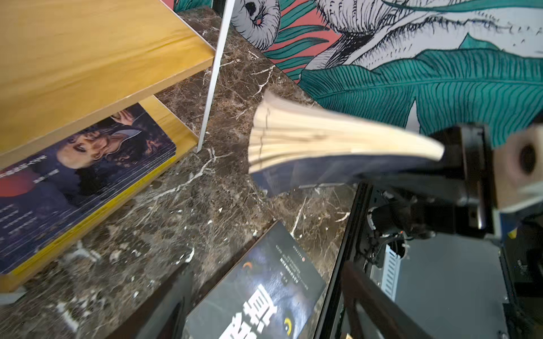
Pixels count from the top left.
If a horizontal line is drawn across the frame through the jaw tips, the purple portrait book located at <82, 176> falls above it.
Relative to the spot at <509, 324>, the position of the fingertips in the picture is higher.
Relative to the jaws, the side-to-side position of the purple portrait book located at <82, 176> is 0.22 m left.
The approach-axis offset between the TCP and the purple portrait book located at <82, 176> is 0.14 m.
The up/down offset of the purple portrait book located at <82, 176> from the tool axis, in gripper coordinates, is 0.03 m down.
